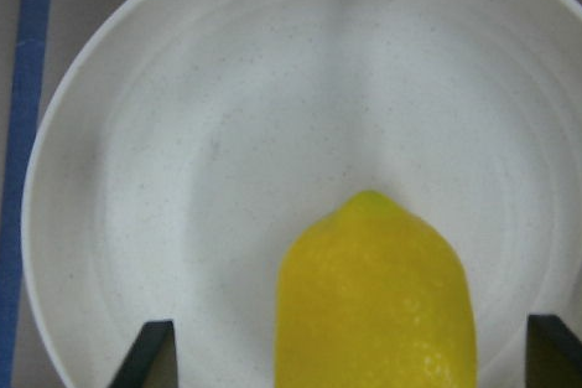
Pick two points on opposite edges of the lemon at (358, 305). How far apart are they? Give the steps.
Physical span: about 5.3 cm
Edge pixels: (276, 305), (469, 305)
Span in pixels = 469 - 276 = 193 px
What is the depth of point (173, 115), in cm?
19.1
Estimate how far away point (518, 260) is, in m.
0.197
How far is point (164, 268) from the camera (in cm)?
20.1
